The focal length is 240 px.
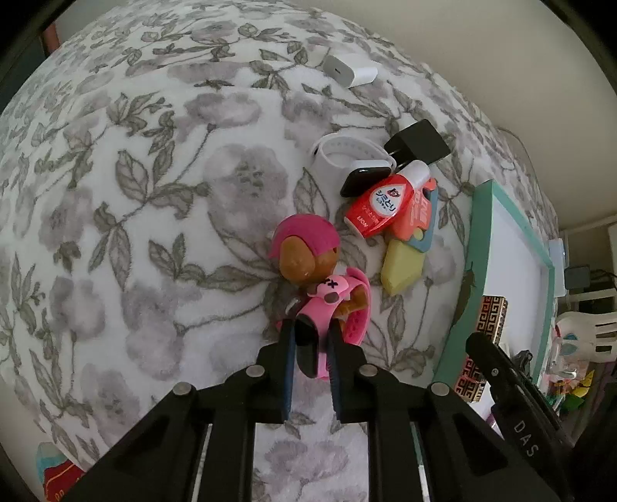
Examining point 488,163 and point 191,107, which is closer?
point 191,107

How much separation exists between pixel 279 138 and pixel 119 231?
13.7cm

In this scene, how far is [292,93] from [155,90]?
0.430 feet

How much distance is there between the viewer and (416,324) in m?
0.171

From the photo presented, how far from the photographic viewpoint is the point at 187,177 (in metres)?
0.142

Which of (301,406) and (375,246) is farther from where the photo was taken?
(375,246)

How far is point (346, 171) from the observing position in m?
0.143

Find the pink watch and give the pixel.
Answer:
(339,321)

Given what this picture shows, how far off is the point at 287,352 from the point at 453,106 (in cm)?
37.9

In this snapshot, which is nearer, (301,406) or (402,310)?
(301,406)

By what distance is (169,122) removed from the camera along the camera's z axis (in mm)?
142

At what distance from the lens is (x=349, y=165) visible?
0.142 metres

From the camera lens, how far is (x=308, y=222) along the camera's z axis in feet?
0.413

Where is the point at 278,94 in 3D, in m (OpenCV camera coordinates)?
(-0.025, -0.150, 0.167)

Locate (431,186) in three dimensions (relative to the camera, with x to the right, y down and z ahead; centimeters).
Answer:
(10.3, -6.6, 17.0)

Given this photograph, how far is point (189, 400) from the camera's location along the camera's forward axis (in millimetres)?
61

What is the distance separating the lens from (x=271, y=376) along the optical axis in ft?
0.259

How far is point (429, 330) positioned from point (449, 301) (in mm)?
35
